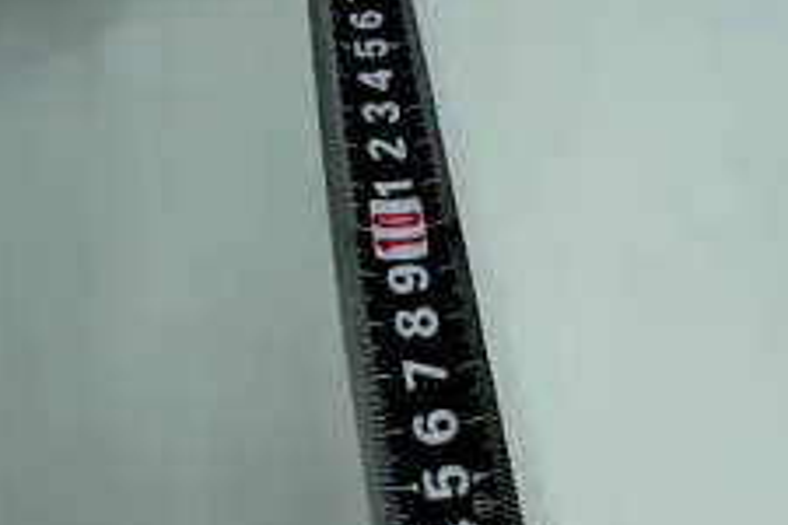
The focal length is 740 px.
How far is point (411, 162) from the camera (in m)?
0.140
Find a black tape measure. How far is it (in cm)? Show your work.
Position in the image: (439, 470)
Endpoints: (352, 333), (475, 307)
Apparent size = √((475 - 352)² + (333 - 307)²) = 126 px
Physical size ≈ 2.2 cm
Depth = focal length × physical size / apparent size = 740 × 2.2 / 126 = 12.9 cm
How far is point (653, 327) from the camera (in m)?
0.147
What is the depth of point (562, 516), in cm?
13.6
